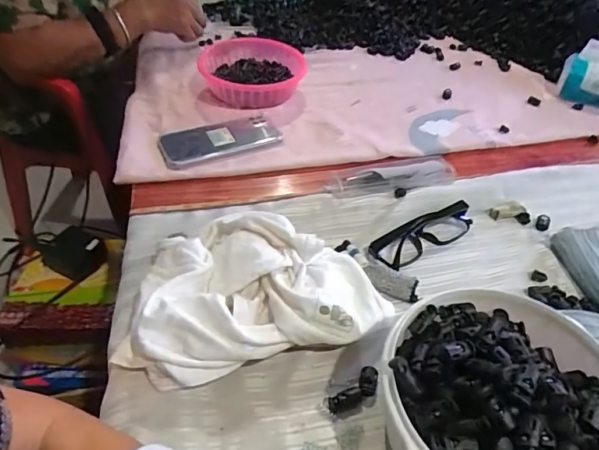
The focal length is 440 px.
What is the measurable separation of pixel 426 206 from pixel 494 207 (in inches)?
3.64

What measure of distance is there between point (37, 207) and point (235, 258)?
504 millimetres

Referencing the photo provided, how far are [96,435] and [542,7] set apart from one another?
1.177 m

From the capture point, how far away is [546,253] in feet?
1.626

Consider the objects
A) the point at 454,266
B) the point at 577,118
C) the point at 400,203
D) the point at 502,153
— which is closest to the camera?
the point at 454,266

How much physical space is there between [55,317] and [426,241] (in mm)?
628

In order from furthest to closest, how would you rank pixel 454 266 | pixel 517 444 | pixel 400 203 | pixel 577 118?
pixel 577 118, pixel 400 203, pixel 454 266, pixel 517 444

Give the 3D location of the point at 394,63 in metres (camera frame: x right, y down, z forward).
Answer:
(0.214, -0.362, 0.999)

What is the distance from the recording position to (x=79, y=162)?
2.363 feet

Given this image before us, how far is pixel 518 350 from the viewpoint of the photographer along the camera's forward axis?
1.016ft

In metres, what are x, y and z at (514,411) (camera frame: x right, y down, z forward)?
(0.137, 0.119, 0.283)

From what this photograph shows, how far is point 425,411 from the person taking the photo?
28.4 cm

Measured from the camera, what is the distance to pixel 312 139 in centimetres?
70.3

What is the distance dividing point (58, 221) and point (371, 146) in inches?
20.74

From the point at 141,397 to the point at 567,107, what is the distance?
0.822 meters

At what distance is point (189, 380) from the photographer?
13.70 inches

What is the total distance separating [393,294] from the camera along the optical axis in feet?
1.445

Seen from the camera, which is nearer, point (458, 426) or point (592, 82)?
point (458, 426)

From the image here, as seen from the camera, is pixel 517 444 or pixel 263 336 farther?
pixel 263 336

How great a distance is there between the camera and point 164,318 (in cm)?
35.2

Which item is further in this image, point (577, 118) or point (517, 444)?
point (577, 118)

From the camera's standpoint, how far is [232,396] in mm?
364

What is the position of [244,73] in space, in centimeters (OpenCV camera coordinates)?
(-13.2, -36.5, 106.8)
